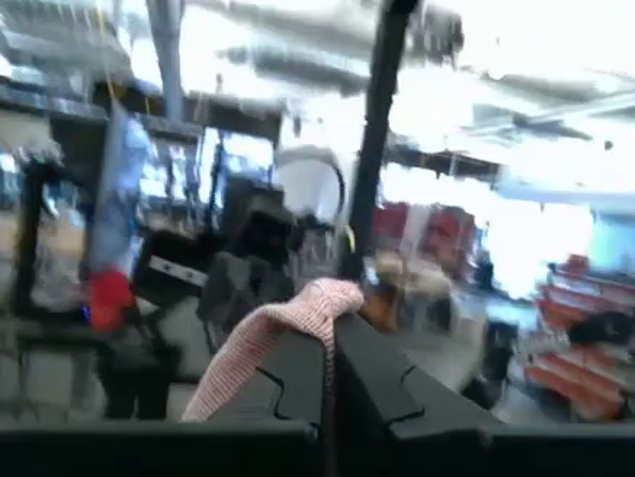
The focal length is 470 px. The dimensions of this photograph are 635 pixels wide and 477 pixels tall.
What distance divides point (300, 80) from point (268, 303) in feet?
12.197

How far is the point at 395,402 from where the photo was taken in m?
0.064

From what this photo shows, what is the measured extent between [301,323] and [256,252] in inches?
14.04

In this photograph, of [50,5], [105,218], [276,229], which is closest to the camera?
[276,229]

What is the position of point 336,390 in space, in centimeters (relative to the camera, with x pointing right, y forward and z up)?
(0.3, 8.3, -2.7)

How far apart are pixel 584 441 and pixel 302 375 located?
1.64 inches

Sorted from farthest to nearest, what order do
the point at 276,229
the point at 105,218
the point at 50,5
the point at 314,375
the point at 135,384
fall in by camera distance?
the point at 50,5
the point at 105,218
the point at 135,384
the point at 276,229
the point at 314,375

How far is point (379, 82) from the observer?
699 millimetres

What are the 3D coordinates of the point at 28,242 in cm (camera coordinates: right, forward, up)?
(-65.1, 100.8, -0.8)

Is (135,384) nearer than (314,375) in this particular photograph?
No

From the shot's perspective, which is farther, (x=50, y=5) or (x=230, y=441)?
(x=50, y=5)

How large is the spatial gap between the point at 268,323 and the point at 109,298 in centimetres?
111.8

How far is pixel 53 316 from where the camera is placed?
3.460ft

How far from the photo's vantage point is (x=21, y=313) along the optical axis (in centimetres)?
103.1

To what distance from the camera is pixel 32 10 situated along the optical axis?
10.693ft

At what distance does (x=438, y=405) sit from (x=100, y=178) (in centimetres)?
100.5

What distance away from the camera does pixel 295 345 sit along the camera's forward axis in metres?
0.082

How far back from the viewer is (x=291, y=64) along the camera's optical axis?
3.817 metres

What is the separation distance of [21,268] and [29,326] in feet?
0.451

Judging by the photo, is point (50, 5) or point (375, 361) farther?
point (50, 5)

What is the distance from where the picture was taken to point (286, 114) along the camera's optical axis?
384.6cm

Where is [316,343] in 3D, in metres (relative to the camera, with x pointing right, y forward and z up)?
(0.000, 0.083, -0.019)

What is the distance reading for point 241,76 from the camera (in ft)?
12.365
